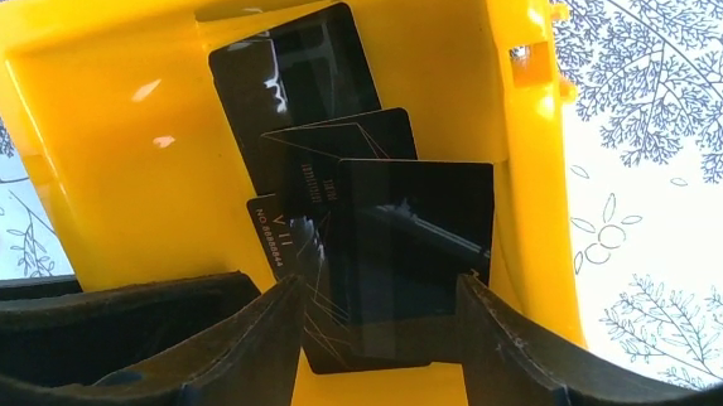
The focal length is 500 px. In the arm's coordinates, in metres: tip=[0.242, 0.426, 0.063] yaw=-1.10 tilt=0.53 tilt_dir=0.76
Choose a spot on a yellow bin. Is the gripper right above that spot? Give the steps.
Yellow bin: pixel (96, 72)
Spot straight below the gripper: (392, 255)
Error right in the picture ≈ -0.069 m
Error up in the picture ≈ 0.063 m
Picture right, in the arm's axes = (cos(yaw), sin(yaw)) = (cos(-1.10), sin(-1.10)) = (0.454, -0.891)
Picture up, in the arm's axes = (-sin(yaw), cos(yaw)) = (0.891, 0.454)
Move = error right · picture right + error up · picture up = -0.069 · (0.454, -0.891) + 0.063 · (0.891, 0.454) = (0.025, 0.090) m
Goal = tip + move = (0.242, 0.426) + (0.025, 0.090) = (0.267, 0.516) m
Distance to move = √(0.025² + 0.090²) = 0.093 m
Lined up (within 0.02 m)? 0.093 ≥ 0.02, so no
